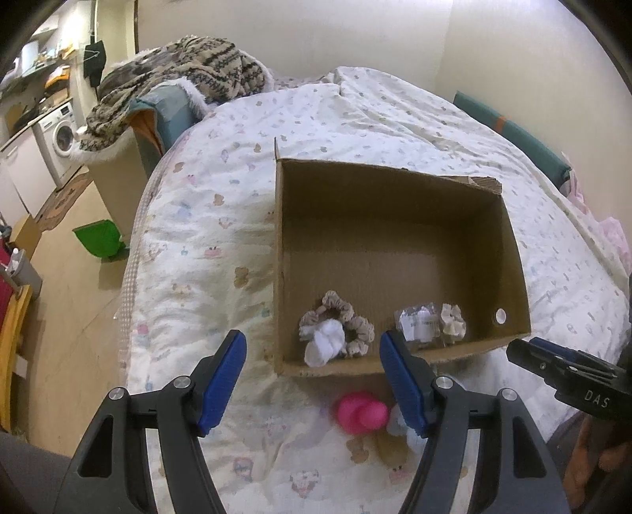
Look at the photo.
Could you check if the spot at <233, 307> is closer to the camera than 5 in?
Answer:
no
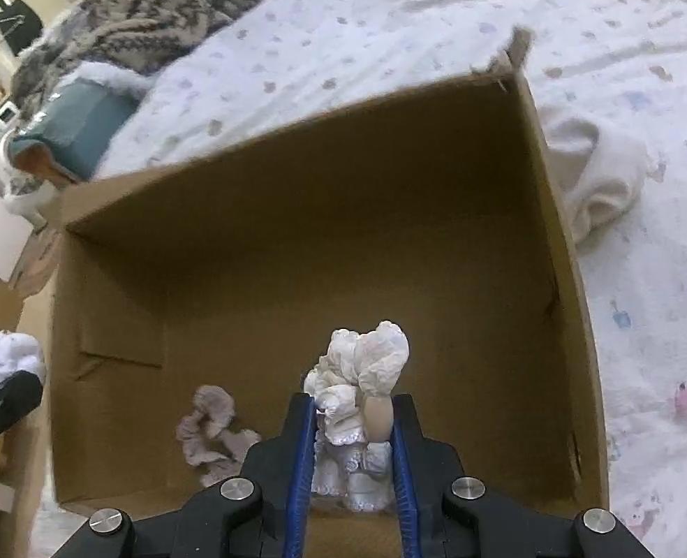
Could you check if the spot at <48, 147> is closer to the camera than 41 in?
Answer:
yes
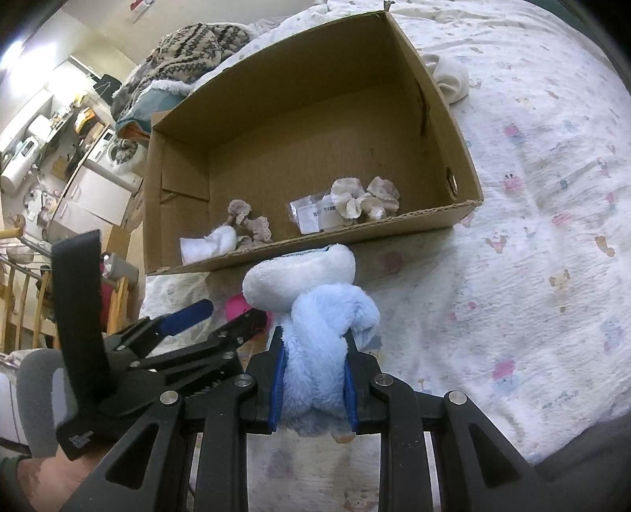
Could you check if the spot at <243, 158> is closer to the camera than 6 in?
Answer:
no
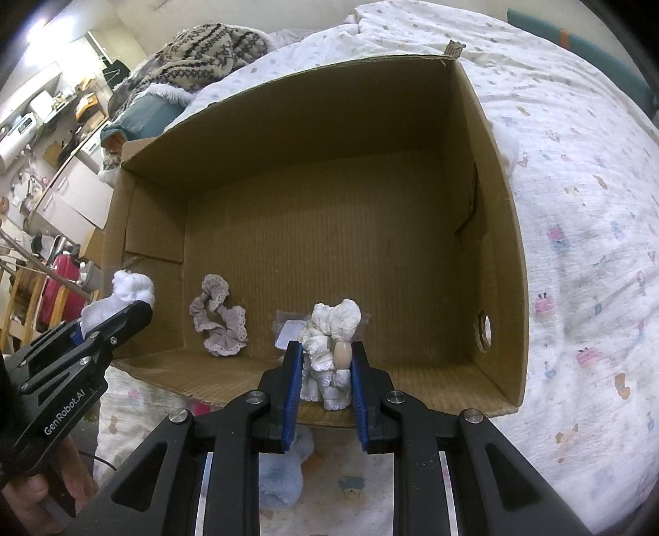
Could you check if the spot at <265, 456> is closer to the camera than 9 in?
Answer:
yes
